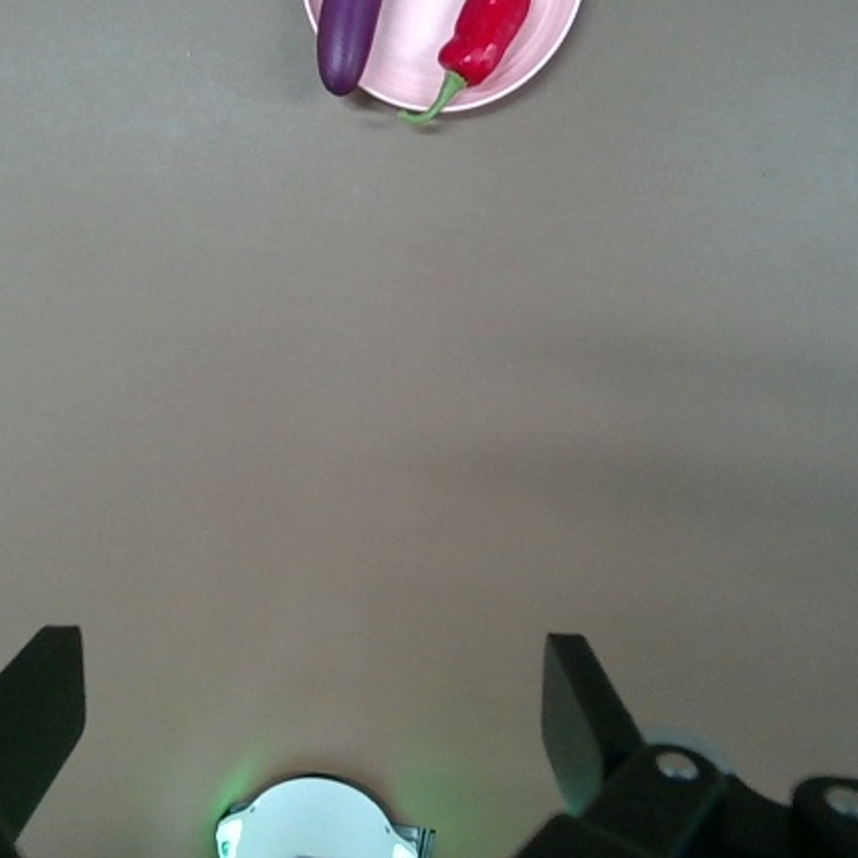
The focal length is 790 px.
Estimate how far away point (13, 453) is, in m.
0.668
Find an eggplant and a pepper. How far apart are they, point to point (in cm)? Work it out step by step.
Eggplant: at (338, 31), depth ≈ 51.8 cm
Pepper: at (499, 1), depth ≈ 52.7 cm
Gap in the image plane ≈ 11.2 cm
Depth gap = 52.7 - 51.8 = 0.9 cm
Total distance = √(gap in the image plane² + depth gap²) = √(11.2² + 0.9²) = 11.2 cm
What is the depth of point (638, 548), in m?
0.654
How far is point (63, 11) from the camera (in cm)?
58.4
